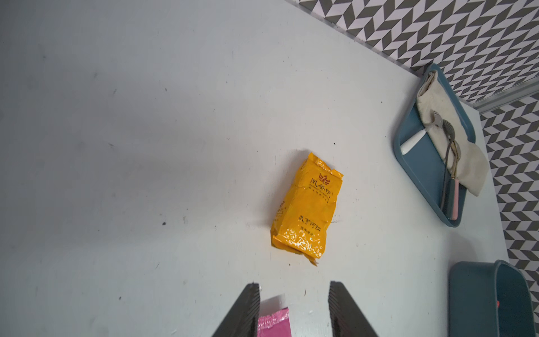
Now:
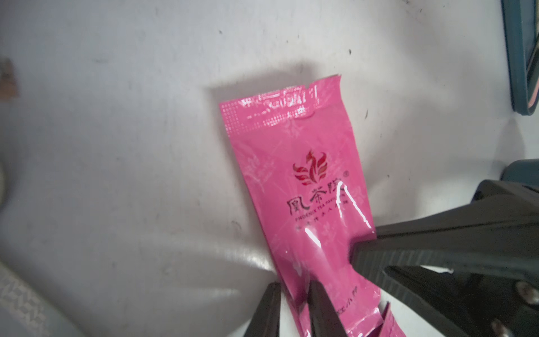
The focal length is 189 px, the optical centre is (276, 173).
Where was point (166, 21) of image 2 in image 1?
[190, 295]
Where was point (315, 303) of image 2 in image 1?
on the gripper
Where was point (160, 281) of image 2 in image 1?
out of view
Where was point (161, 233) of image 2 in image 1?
out of view
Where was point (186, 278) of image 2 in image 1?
out of view
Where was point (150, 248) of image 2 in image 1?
out of view
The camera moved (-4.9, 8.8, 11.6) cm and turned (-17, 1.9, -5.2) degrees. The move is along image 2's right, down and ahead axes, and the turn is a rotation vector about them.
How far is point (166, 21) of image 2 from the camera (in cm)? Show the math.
In image 1: (190, 295)
Lens distortion: small, but non-square pixels can throw off triangulation
Depth by eye ≈ 6.3 cm
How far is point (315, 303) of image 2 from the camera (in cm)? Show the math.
In image 1: it moves with the camera, so can't triangulate
Depth by eye ≈ 7.4 cm
